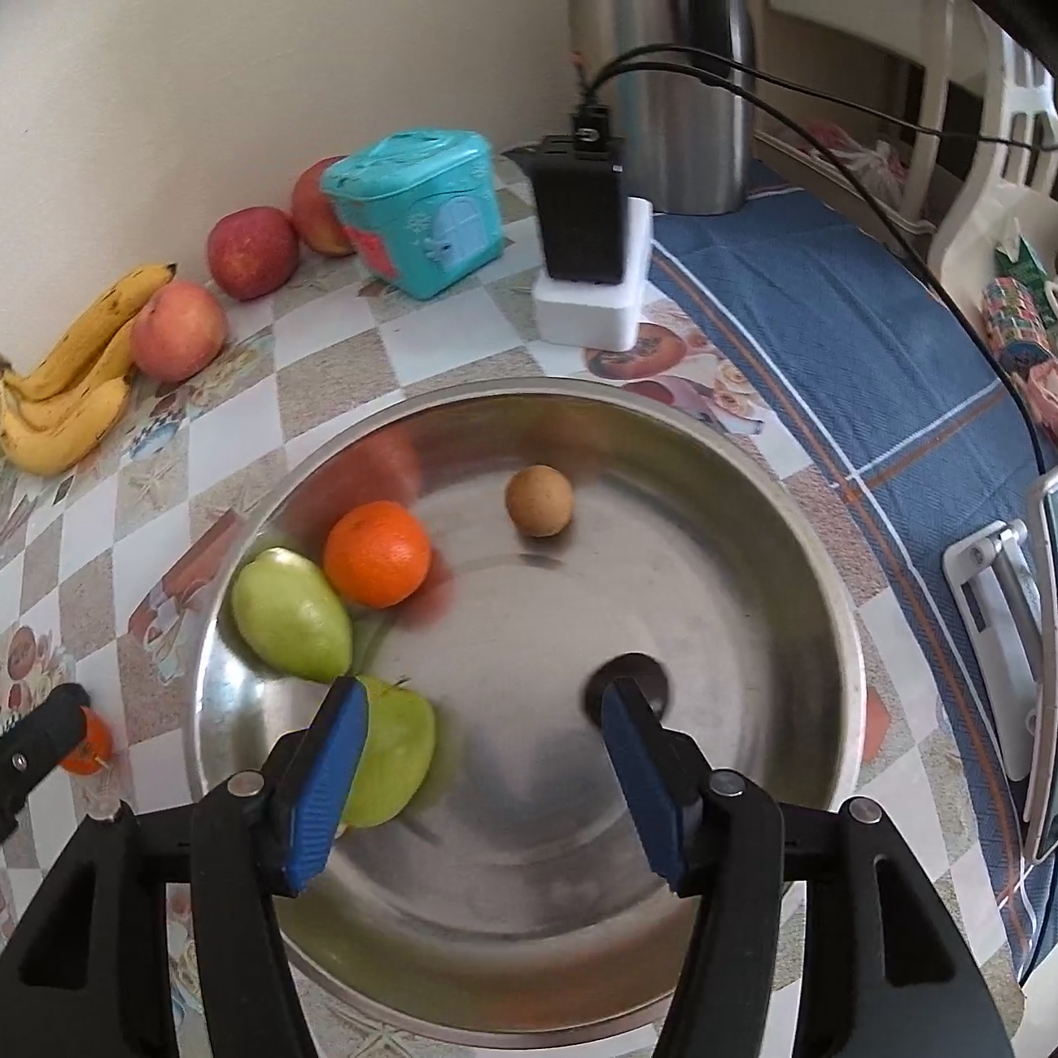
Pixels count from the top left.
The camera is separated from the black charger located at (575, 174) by 149mm.
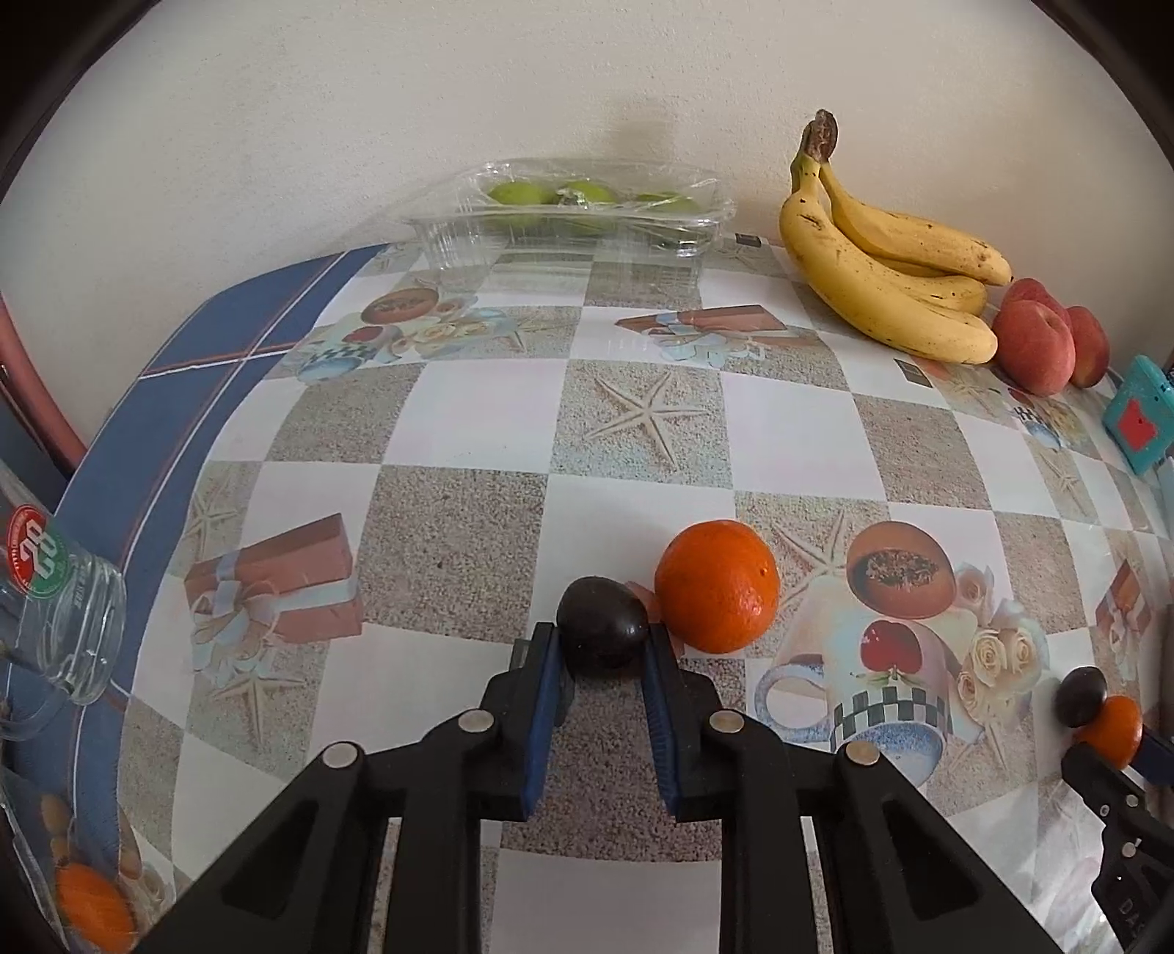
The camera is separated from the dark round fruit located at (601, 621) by 109mm.
